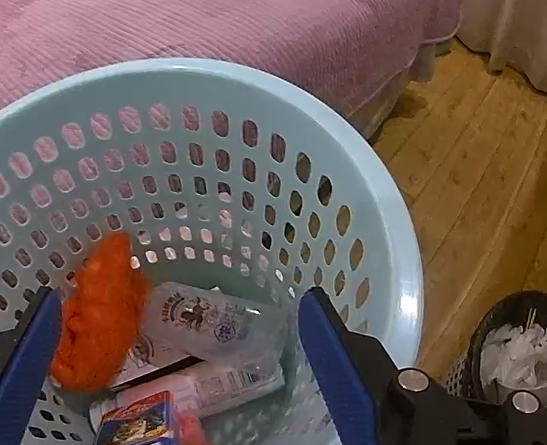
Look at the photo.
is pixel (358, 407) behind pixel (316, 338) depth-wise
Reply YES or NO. NO
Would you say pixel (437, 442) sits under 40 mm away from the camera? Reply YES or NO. NO
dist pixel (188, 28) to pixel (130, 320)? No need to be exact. roughly 451 mm
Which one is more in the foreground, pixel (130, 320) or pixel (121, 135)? Going with pixel (121, 135).
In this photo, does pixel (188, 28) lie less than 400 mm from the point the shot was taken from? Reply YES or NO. NO
